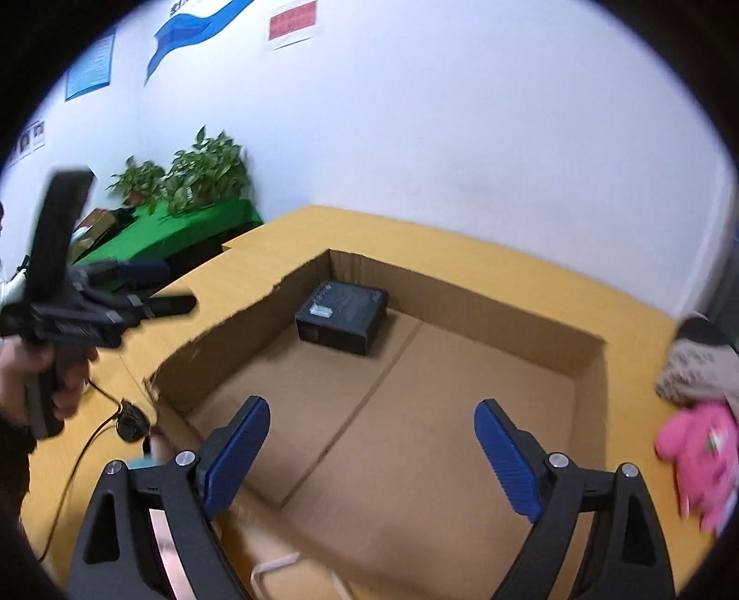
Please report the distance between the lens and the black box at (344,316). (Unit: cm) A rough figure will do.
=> 37 centimeters
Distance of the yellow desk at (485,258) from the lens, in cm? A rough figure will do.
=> 65 centimeters
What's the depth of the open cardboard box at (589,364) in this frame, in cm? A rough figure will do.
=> 31 centimeters
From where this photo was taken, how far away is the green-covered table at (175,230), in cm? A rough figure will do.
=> 84 centimeters
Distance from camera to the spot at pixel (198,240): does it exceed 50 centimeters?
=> yep
